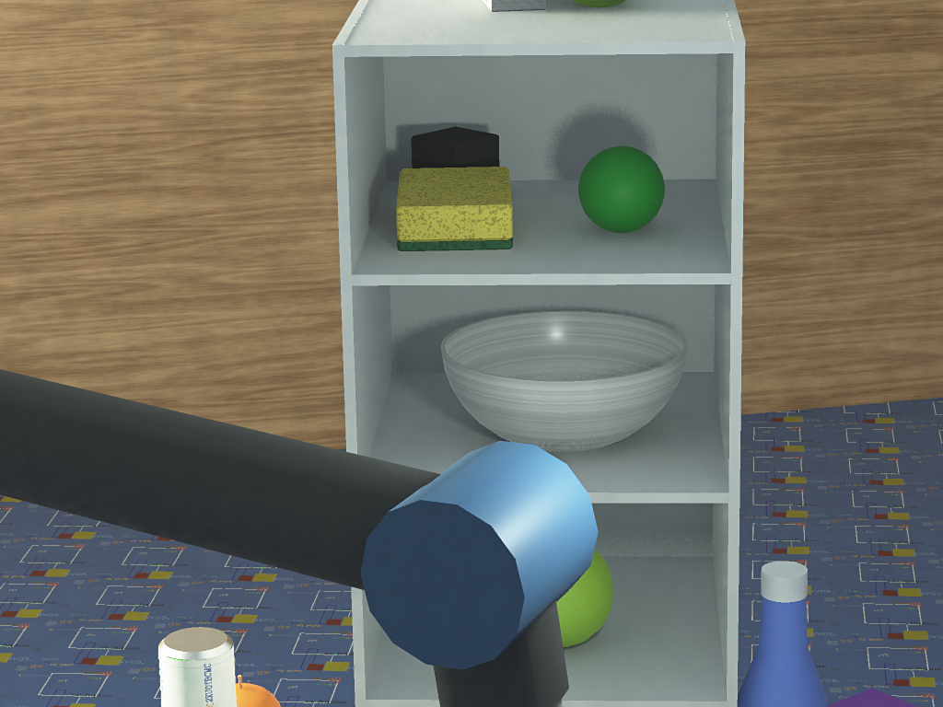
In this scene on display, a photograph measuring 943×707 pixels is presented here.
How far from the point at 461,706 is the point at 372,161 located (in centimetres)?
65.4

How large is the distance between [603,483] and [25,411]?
519 mm

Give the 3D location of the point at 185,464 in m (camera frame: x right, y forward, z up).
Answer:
(-0.133, 1.198, -0.052)

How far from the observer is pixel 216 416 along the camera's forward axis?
16.509 feet

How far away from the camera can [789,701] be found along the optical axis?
1.682 m

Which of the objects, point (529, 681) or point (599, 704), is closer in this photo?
point (529, 681)

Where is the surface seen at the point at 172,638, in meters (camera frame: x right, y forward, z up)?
(-0.213, 1.840, -0.203)

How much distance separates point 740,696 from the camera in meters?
1.706

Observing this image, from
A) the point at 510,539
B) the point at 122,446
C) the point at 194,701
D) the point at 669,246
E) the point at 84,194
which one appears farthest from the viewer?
the point at 84,194

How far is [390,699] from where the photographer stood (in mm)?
1692

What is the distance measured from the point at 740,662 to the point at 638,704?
7.959 feet

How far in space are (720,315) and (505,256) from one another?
19.2 centimetres

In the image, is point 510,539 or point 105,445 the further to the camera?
point 105,445

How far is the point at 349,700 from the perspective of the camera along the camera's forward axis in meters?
3.966

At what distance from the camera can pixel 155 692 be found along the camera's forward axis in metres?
4.006

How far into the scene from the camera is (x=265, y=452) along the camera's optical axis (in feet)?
3.912

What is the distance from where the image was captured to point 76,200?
4855 millimetres

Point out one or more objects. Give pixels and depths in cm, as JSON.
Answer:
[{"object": "ball", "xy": [621, 189], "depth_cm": 166.5}]
